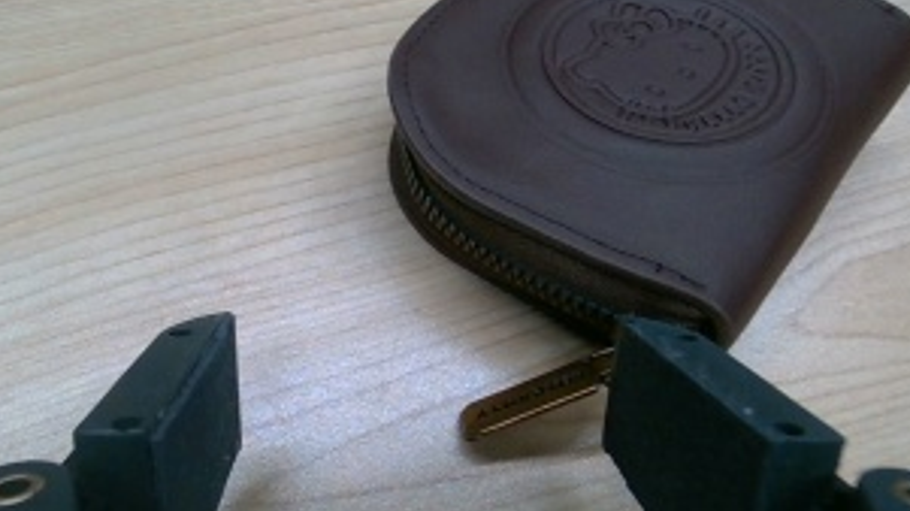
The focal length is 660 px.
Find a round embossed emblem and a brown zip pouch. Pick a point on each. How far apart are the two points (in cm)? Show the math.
Round embossed emblem: at (666, 65), depth ≈ 13.0 cm
Brown zip pouch: at (642, 104), depth ≈ 12.5 cm
Difference across the image ≈ 1.2 cm
Depth difference = 13.0 - 12.5 = 0.5 cm
Distance = sqrt(difference across the image^2 + depth difference^2) = sqrt(1.2^2 + 0.5^2) = 1.3 cm
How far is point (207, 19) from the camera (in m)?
0.179
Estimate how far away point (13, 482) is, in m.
0.066
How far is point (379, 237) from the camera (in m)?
0.142
